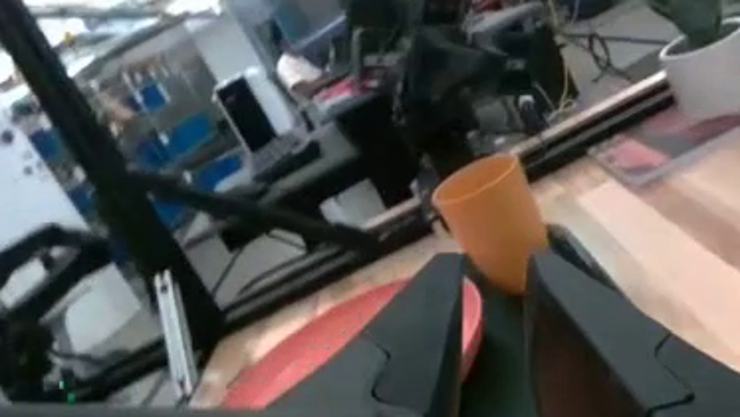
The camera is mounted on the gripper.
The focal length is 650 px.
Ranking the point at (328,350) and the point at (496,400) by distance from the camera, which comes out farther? The point at (328,350) is further away.
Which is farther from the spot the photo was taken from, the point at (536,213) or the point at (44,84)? The point at (44,84), I'd say.
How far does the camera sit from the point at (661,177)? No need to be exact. It's about 59 cm away.
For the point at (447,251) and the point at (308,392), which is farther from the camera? The more distant is the point at (447,251).
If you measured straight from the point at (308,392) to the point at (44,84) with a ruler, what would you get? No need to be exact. Best guess: 80 cm.
